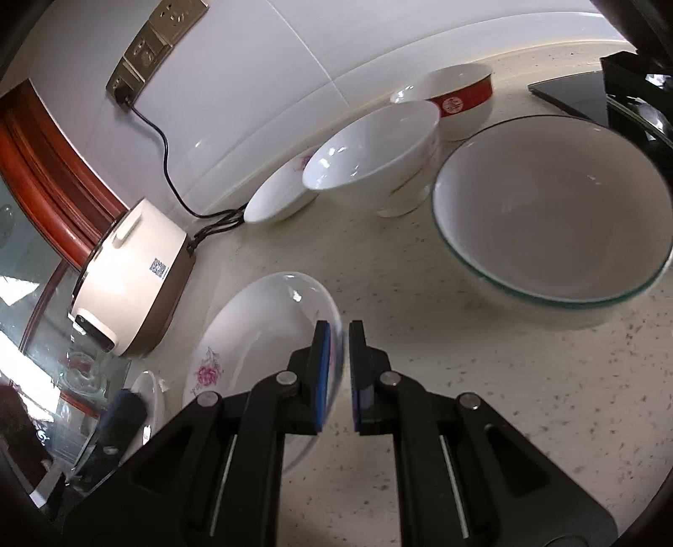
The front-to-back separation from the green-rimmed bowl at pixel 551,210 back to the spot at pixel 223,127 is 9 inches.
The spot at pixel 186,110 has a depth from the camera of 12 inches.
Relative to the camera, the spot at pixel 405,396 sits at a depth of 3 inches.
The spot at pixel 271,391 sits 3 inches from the camera.
Comparing the spot at pixel 541,343 and the spot at pixel 143,335, the more distant object is the spot at pixel 143,335.
